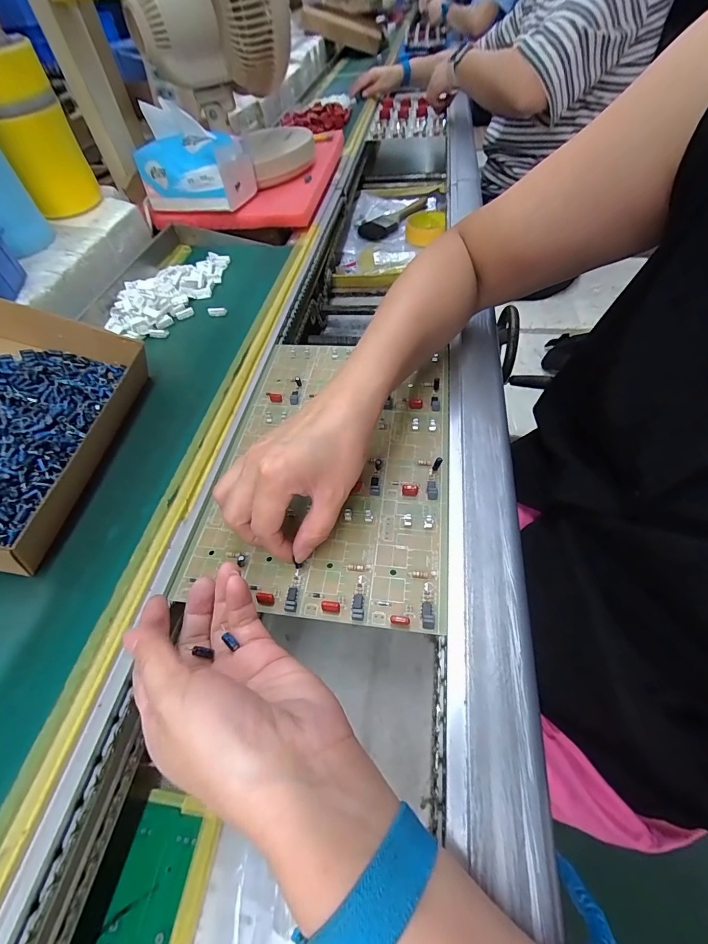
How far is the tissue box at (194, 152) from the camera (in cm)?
56.4
